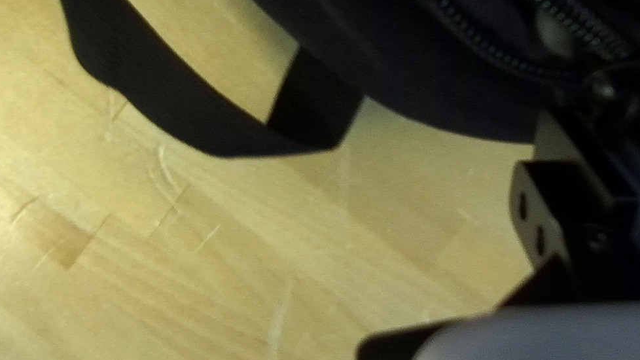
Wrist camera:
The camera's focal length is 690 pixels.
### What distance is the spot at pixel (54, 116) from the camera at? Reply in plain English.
Roughly 10 in.

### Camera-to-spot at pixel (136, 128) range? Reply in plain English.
Roughly 10 in.

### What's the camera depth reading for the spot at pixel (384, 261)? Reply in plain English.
It's about 10 in away.

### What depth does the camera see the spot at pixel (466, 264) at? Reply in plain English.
Looks like 10 in.

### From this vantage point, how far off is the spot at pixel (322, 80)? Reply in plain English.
10 in, roughly.

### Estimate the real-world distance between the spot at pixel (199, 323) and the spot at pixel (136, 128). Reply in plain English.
The distance is about 3 in.

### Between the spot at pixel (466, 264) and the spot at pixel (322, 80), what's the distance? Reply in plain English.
Around 4 in.

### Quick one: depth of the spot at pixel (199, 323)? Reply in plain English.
It's roughly 11 in from the lens.

